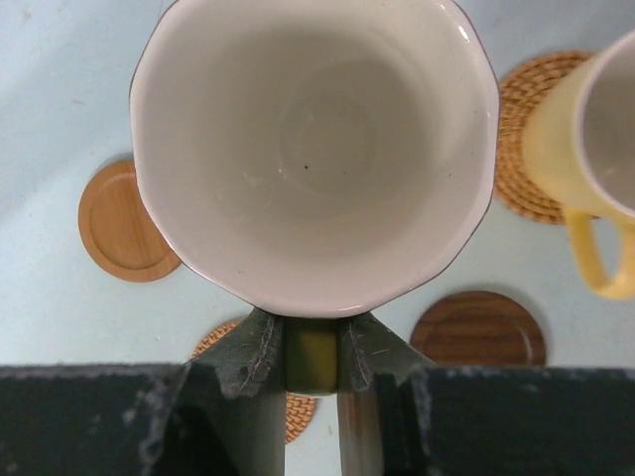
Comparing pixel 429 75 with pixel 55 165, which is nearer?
pixel 429 75

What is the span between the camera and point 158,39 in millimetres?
91

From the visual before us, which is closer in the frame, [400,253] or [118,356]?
[400,253]

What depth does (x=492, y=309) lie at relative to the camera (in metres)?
0.283

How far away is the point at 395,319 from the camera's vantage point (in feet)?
0.974

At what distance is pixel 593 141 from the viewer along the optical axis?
26.5cm

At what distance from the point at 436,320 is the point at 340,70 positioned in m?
0.212

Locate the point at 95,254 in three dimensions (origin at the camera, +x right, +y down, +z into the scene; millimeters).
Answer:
(-166, 12, 316)

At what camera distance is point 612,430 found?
0.031m

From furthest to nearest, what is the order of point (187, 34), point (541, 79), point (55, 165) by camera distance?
point (55, 165)
point (541, 79)
point (187, 34)

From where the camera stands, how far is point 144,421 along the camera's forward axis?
3.2 cm

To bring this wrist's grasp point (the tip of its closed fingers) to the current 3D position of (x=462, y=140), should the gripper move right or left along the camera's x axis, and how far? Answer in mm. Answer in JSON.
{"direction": "right", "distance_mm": 34}

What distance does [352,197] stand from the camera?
131 mm

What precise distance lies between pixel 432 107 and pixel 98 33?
0.969 ft

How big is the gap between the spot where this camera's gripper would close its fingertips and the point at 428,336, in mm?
168

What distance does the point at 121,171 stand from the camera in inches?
12.05

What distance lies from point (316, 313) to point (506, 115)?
22.6 centimetres

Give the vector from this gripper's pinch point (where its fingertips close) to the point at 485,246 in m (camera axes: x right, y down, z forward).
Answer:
(0.113, -0.012, 0.134)

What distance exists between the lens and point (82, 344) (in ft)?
1.094

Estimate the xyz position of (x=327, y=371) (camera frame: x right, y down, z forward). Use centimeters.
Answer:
(0.3, 3.3, 10.6)

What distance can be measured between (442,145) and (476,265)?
201 millimetres

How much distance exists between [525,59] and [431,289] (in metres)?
0.158

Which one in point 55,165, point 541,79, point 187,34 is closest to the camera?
point 187,34

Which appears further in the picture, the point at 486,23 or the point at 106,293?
the point at 106,293

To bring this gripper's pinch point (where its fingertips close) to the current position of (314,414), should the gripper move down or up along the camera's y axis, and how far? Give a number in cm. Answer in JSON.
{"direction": "down", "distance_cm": 11.2}

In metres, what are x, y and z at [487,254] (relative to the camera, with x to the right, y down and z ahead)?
(0.113, 0.011, 0.284)

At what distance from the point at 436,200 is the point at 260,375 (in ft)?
0.196
